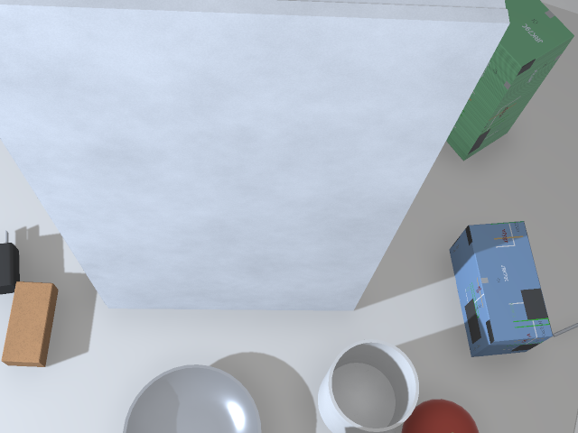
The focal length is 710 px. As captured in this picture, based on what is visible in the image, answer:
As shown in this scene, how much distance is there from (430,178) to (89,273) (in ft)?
1.33

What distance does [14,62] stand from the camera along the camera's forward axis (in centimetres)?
34.5

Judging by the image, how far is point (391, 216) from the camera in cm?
52.6

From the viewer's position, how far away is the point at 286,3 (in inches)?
12.46

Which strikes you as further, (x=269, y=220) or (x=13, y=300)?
(x=13, y=300)

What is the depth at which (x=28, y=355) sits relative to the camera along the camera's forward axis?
0.70m

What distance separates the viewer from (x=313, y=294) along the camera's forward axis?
27.85 inches

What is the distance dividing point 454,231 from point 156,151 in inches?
18.43

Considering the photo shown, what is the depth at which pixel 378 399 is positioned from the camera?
28.58 inches

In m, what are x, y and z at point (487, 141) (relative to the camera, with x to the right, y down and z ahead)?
(0.233, -0.089, 0.833)

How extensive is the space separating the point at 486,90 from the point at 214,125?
1.380ft

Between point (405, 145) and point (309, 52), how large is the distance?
0.11 meters

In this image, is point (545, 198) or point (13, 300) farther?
point (545, 198)

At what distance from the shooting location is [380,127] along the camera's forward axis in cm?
40.5

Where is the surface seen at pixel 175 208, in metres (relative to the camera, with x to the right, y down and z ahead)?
(-0.081, -0.006, 0.509)

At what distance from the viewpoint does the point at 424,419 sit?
0.66 meters
